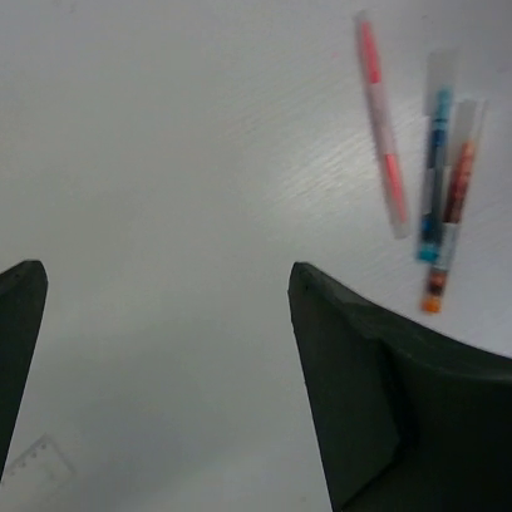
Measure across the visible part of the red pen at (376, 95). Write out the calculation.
Actual span ≈ 15.4 cm
Edge pixels: (361, 12), (402, 236)
Span in the image = √((402 - 361)² + (236 - 12)²) = 228 px
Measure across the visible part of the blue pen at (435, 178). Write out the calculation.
Actual span ≈ 13.8 cm
Edge pixels: (431, 261), (443, 52)
Span in the image = √((443 - 431)² + (261 - 52)²) = 209 px
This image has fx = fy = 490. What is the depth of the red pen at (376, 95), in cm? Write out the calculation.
Distance = focal length × actual span / span in the image = 490 × 15.4 / 228 = 33.1 cm
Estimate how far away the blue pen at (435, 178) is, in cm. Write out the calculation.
Distance = focal length × actual span / span in the image = 490 × 13.8 / 209 = 32.4 cm
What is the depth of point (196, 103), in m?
0.340
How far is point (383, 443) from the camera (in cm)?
7.9
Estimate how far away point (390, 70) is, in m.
0.325
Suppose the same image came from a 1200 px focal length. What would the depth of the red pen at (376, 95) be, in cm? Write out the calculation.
Distance = focal length × actual span / span in the image = 1200 × 15.4 / 228 = 81.1 cm
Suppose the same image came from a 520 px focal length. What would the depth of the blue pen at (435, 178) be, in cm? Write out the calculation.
Distance = focal length × actual span / span in the image = 520 × 13.8 / 209 = 34.3 cm
